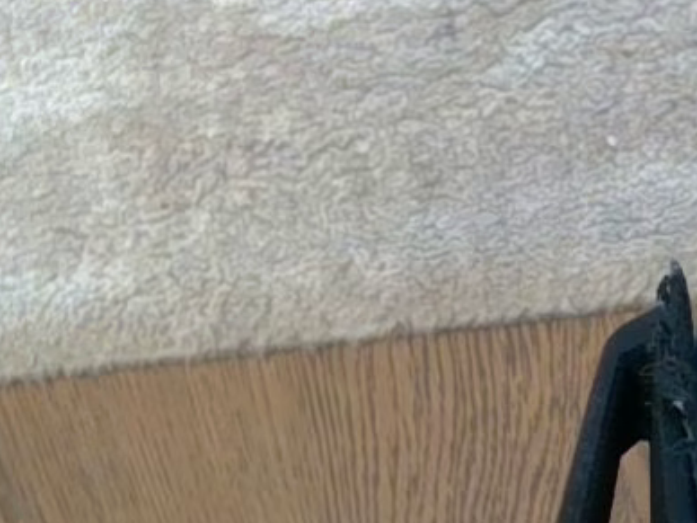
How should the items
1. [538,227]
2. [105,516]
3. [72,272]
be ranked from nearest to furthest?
1. [538,227]
2. [72,272]
3. [105,516]

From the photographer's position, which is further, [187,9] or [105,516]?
[105,516]

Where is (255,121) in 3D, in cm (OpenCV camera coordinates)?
(-3.1, -4.9, 44.5)

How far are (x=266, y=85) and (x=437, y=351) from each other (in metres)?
0.12

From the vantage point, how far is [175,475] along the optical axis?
0.51 m

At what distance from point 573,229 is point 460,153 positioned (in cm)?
4.9

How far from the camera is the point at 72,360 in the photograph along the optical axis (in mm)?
496

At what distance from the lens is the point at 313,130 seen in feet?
1.45

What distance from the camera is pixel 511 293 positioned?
0.44 metres

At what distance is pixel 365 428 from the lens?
48.4cm

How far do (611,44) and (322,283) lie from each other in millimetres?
141

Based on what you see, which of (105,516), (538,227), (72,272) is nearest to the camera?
(538,227)

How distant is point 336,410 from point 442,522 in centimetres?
6.6

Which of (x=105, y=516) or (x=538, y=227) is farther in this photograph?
(x=105, y=516)

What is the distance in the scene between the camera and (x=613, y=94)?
0.41m

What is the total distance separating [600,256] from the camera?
43.1cm

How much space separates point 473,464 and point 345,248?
0.344ft

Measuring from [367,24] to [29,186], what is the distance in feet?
0.47

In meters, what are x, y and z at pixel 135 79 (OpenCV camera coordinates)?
(-0.073, -0.063, 0.451)

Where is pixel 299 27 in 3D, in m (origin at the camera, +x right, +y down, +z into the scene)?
(-0.015, -0.080, 0.431)

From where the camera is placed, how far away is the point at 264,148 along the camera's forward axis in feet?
1.47

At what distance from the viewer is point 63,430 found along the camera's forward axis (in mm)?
517
